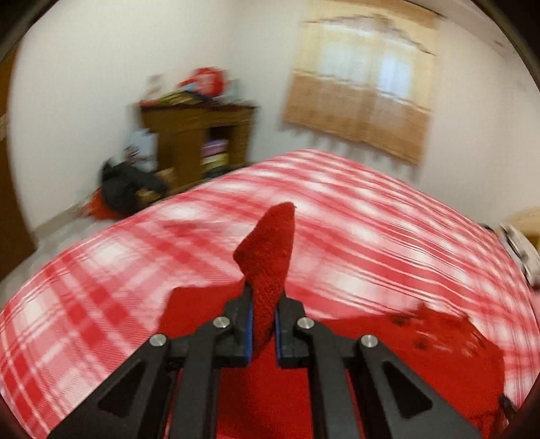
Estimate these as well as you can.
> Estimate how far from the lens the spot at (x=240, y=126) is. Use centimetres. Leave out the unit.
186.0
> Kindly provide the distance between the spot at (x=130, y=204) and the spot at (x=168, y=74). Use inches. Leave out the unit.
49.7
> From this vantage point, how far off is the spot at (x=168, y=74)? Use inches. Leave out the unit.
52.9
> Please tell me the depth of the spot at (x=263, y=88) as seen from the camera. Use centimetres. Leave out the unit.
185.9
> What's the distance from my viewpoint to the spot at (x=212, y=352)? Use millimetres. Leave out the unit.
59
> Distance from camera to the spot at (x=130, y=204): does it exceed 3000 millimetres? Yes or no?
no
